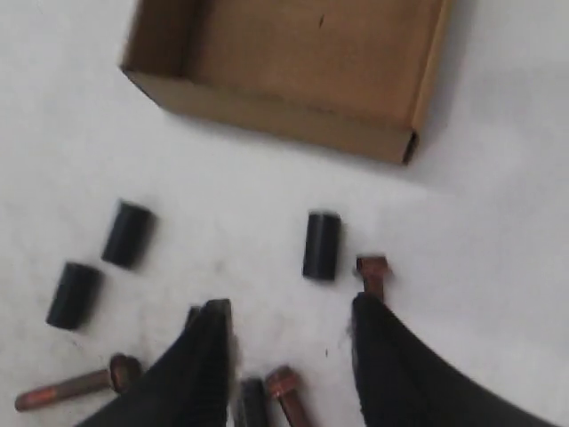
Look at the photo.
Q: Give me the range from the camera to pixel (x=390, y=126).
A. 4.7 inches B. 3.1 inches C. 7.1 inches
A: C
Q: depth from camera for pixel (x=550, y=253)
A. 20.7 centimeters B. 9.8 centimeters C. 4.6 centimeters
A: A
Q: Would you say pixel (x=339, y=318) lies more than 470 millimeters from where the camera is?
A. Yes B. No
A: B
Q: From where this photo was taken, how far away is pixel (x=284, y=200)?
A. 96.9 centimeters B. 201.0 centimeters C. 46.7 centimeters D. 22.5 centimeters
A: D
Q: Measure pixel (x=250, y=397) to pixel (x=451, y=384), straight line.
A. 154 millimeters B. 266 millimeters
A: A
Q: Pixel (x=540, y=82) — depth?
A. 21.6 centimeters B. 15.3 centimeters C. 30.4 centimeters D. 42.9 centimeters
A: A
